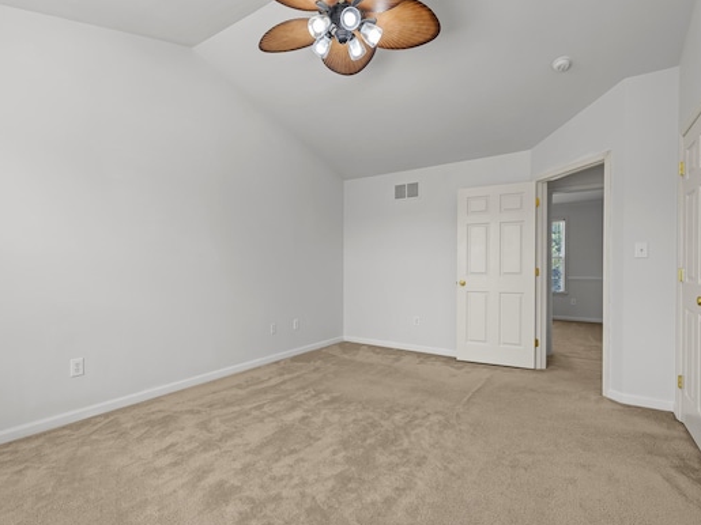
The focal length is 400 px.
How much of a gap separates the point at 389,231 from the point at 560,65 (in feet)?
8.76

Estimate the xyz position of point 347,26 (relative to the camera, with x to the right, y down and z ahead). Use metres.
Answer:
(-0.02, -1.16, 1.96)

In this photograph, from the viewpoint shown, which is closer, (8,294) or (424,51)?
(8,294)

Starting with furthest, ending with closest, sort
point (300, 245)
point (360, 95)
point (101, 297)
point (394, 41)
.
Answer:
point (300, 245) → point (360, 95) → point (101, 297) → point (394, 41)

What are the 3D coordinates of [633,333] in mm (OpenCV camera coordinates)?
(2182, 556, 3183)

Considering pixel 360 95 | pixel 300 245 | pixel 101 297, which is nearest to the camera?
pixel 101 297

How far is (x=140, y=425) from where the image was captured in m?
2.72

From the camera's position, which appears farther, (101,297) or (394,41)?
(101,297)

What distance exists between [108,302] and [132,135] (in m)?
1.36

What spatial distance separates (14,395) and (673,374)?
466cm

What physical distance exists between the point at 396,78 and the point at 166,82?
1981 millimetres

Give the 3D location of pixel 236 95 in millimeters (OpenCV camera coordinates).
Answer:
(-1158, -1673, 3931)

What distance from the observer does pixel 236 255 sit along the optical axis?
399 cm

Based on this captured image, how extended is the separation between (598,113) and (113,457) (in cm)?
440

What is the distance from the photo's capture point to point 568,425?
9.37 feet

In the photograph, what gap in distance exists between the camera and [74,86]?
9.02ft

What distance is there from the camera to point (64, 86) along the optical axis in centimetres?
270

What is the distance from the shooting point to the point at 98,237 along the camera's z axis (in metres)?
2.91

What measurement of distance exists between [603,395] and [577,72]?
2.61 meters

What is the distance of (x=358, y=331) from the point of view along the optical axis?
18.1ft

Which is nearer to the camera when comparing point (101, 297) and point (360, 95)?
point (101, 297)

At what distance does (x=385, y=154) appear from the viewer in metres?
4.80

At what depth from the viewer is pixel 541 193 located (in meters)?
4.29
